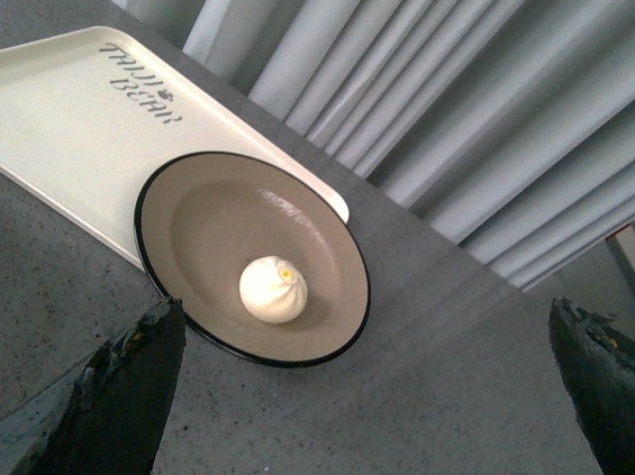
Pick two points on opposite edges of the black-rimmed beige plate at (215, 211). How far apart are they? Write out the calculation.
Actual span ~ 21.8 cm
Edge pixels: (166, 163), (339, 353)
Span in the image = sqrt((339 - 166)**2 + (353 - 163)**2) = 257 px
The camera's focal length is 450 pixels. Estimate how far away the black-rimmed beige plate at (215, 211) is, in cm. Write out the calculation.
Depth = focal length * actual span / span in the image = 450 * 21.8 / 257 = 38.2 cm
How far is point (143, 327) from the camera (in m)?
0.08
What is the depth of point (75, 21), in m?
0.54
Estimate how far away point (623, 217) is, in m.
0.61
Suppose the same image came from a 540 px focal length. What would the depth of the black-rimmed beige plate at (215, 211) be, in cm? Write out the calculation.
Depth = focal length * actual span / span in the image = 540 * 21.8 / 257 = 45.8 cm
